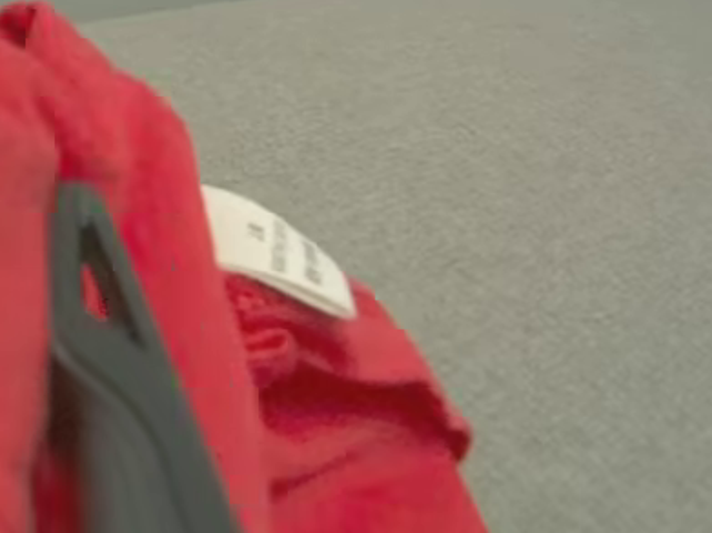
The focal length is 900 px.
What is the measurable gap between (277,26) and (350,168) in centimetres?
12.4

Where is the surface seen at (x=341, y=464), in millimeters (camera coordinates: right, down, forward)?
(-3, 30, 146)

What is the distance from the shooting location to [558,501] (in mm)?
252

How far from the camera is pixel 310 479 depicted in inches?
5.65

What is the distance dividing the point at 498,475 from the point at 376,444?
10.4 cm

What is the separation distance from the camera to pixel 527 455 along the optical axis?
258 millimetres

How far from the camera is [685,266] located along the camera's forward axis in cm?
36.2

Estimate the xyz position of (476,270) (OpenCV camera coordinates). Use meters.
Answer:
(0.035, 0.000, 0.311)

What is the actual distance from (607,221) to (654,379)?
7.9 cm

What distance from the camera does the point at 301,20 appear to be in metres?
0.43

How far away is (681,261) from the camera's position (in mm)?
363

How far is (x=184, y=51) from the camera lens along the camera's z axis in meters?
0.37

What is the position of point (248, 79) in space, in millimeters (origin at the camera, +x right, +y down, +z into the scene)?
(-42, -76, 366)

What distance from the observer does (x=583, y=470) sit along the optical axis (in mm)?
264

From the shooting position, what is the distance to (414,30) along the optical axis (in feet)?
1.51
